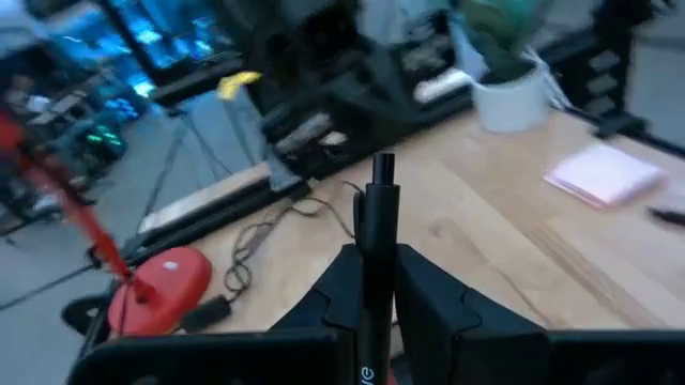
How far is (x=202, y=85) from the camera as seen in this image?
1087 mm

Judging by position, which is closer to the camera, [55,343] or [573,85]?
[573,85]

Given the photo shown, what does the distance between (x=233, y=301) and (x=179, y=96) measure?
88.9cm

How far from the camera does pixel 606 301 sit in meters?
0.286

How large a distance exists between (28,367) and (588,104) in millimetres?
2812

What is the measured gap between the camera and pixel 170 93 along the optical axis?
3.581ft

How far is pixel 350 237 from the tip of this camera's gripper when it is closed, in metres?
0.352

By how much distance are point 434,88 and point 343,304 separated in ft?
2.191

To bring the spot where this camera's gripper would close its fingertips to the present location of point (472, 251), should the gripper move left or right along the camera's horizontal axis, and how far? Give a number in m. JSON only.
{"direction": "right", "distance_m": 0.127}

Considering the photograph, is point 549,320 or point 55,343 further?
point 55,343

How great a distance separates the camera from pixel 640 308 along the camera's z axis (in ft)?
0.895

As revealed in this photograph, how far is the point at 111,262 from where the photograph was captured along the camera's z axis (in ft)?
1.317

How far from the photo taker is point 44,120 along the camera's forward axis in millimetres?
3843

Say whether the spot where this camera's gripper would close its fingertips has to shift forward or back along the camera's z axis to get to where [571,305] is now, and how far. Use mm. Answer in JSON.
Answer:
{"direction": "forward", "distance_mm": 184}

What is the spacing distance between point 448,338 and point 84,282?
3064 mm

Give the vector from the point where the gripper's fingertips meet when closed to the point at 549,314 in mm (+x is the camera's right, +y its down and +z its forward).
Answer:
(165, 82, 184)

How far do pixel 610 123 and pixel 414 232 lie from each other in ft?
0.945

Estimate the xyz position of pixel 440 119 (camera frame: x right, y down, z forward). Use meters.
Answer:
(0.164, -0.134, 0.597)

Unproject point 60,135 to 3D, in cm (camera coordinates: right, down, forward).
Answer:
(-327.2, -70.6, 394.1)

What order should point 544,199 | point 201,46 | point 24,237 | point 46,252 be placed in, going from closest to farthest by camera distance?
point 544,199
point 201,46
point 46,252
point 24,237

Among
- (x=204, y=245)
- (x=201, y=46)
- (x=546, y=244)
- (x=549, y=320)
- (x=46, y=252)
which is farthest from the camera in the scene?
(x=46, y=252)

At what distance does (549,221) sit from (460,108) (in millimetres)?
293

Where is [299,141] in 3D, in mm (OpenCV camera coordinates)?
(-38, -45, 285)

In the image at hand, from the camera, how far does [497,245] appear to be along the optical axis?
368 millimetres

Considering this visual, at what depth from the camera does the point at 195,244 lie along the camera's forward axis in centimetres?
58.8

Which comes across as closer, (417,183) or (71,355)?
(417,183)

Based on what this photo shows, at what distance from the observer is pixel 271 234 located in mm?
532
